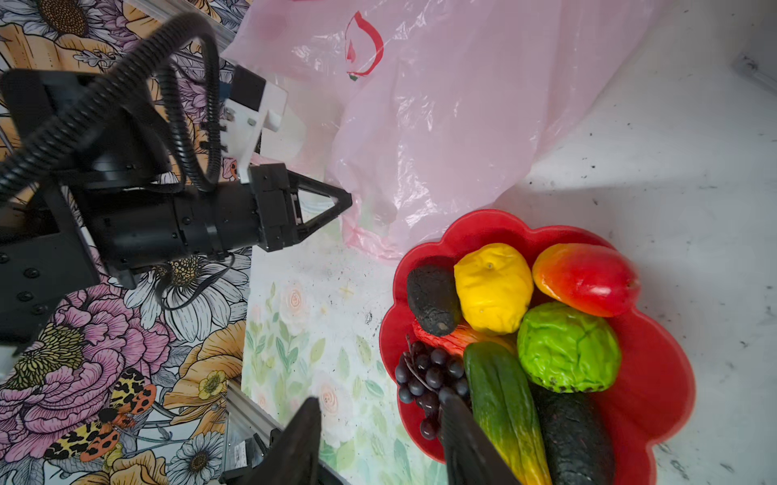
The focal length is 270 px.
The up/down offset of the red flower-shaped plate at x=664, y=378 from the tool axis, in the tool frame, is 68 mm down.
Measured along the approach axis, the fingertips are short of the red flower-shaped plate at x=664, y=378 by 69 mm.
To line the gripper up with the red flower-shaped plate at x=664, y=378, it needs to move 198 mm right.
